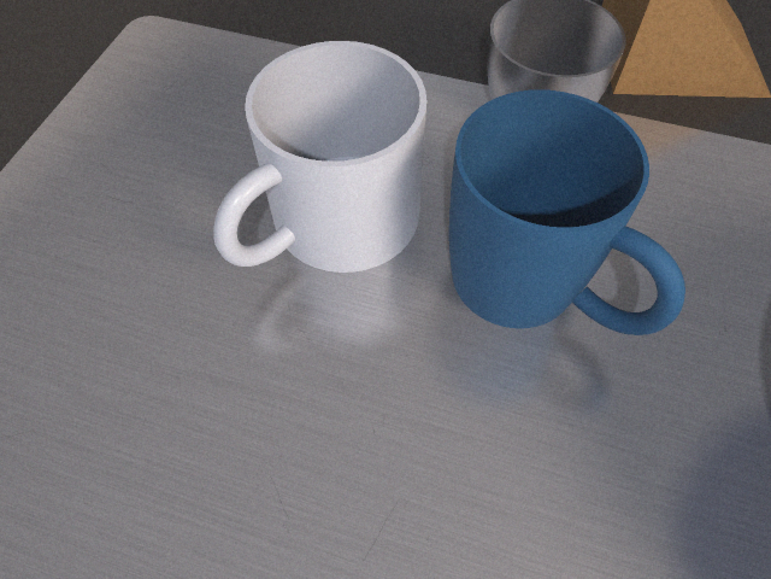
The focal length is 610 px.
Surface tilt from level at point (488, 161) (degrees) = 87 degrees
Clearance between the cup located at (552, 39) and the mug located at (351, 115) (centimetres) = 6.1 centimetres
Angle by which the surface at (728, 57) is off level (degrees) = 90 degrees
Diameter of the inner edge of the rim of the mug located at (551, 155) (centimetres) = 7.1 centimetres
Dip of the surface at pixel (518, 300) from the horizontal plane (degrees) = 85 degrees
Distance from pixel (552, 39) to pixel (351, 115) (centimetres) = 13.7 centimetres
